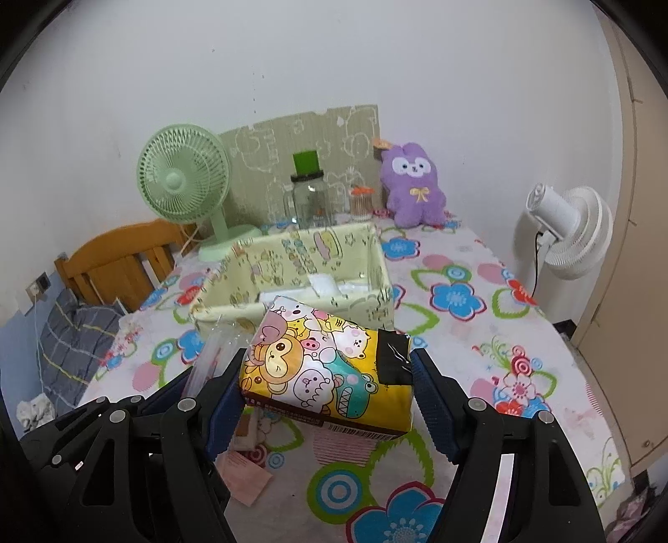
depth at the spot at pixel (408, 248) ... 45.5cm
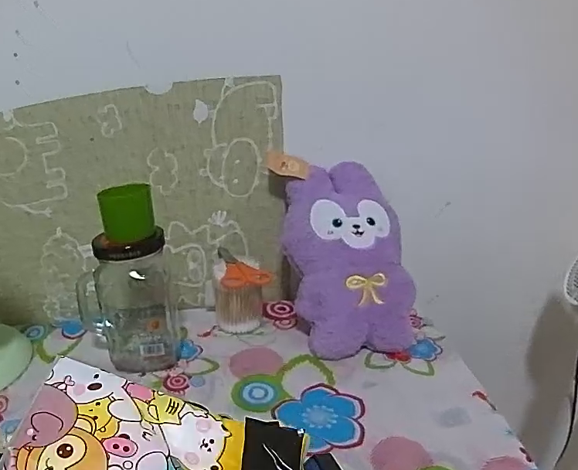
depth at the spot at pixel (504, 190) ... 64.5cm
